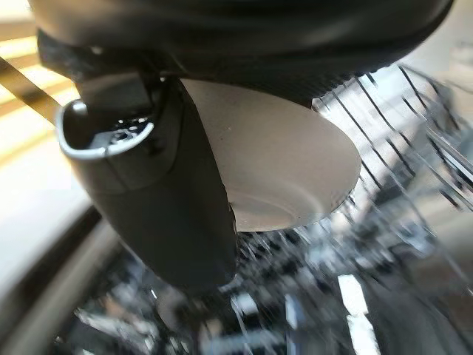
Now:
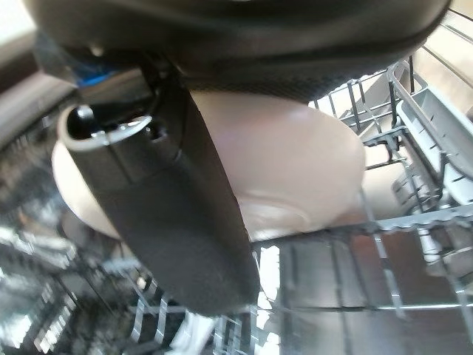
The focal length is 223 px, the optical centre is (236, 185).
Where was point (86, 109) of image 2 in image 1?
on the gripper
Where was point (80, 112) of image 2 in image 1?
on the gripper
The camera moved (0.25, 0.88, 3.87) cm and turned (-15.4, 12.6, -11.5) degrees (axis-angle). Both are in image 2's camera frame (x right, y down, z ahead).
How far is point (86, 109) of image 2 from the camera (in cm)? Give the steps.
In image 1: it moves with the camera, so can't triangulate
Depth by eye ≈ 5.4 cm
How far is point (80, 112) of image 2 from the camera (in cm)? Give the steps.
In image 1: it moves with the camera, so can't triangulate
Depth by eye ≈ 5.4 cm
